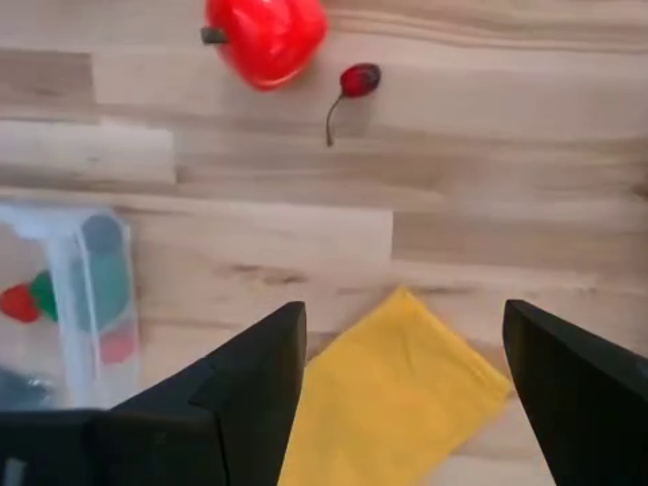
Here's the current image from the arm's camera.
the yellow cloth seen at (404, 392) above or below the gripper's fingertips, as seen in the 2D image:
below
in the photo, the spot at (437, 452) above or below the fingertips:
below
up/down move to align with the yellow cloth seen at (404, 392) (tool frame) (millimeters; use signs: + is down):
+147
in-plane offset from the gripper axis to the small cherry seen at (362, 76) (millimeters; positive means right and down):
[-14, -58]
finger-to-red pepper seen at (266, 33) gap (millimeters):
173
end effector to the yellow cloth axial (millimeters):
154
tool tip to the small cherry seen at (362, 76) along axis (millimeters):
172
